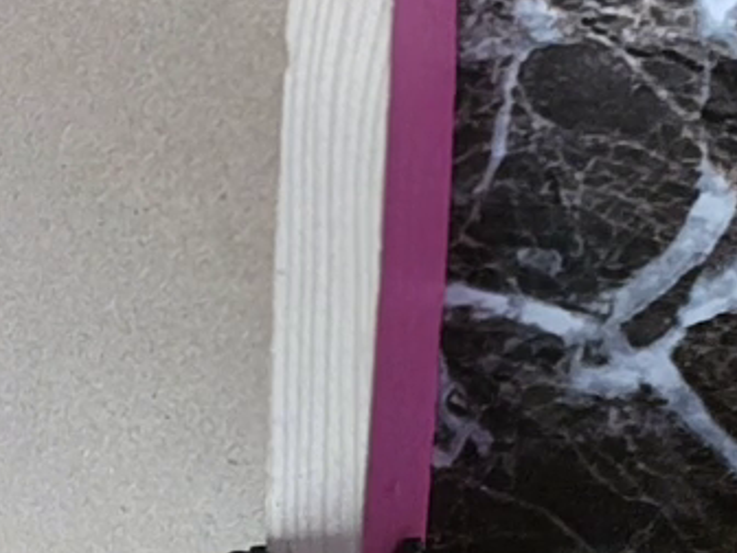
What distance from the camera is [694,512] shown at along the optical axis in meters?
0.086

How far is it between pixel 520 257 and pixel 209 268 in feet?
0.151

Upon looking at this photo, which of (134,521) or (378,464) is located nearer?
(378,464)

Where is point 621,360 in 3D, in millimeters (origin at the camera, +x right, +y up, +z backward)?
(31, -11, -89)

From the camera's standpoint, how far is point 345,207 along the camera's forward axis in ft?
0.282

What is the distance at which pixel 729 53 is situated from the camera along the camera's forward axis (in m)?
0.080

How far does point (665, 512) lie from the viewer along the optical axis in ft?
0.287

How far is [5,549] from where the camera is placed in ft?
0.476

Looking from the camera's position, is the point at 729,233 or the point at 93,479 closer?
the point at 729,233

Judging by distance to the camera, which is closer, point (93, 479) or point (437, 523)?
point (437, 523)

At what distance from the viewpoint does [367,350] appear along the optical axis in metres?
0.086

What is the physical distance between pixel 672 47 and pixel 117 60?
8.7cm

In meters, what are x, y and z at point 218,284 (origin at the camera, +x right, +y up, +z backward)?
(-0.022, -0.001, -0.110)

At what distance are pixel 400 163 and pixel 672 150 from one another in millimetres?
33

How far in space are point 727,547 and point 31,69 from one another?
0.457 ft

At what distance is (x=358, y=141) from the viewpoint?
85 mm

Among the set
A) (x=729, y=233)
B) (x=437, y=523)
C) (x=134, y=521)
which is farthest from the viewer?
(x=134, y=521)

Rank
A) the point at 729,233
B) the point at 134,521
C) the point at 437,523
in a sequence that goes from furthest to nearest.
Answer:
the point at 134,521
the point at 437,523
the point at 729,233

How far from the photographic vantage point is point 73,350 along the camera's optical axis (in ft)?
0.419

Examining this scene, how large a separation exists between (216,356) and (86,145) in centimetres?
4.5

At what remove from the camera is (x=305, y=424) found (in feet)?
0.295

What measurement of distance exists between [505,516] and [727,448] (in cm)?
3.1

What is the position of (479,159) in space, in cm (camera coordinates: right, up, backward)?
(1.5, 1.5, -9.7)
